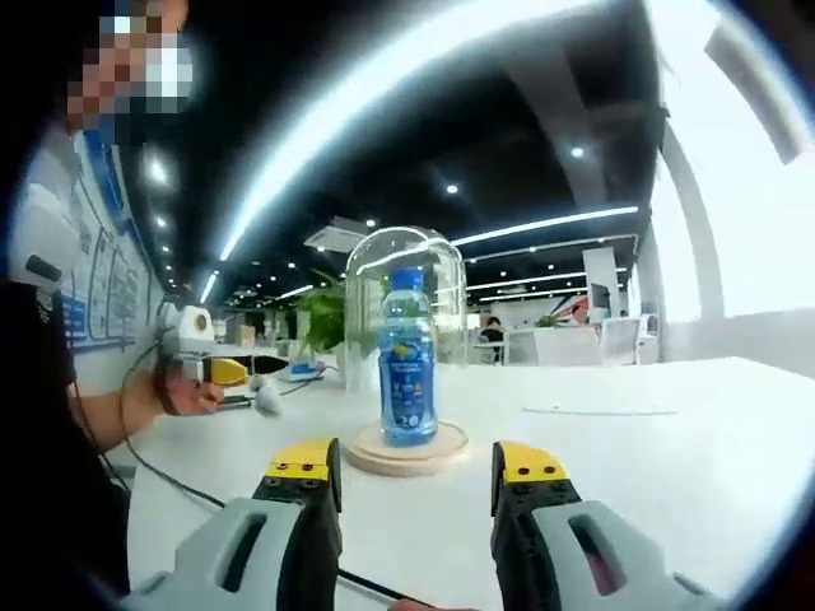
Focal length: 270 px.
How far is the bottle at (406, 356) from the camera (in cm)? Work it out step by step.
Actual size ≈ 6.0 cm
Edges: (380, 358), (434, 355)
Apparent size = sqrt((434 - 380)^2 + (358 - 355)^2) = 54 px
Distance from the camera = focal length * actual size / apparent size = 270 * 6.0 / 54 = 30.0 cm
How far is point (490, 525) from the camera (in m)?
0.149
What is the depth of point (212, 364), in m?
0.216
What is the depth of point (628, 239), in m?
3.857
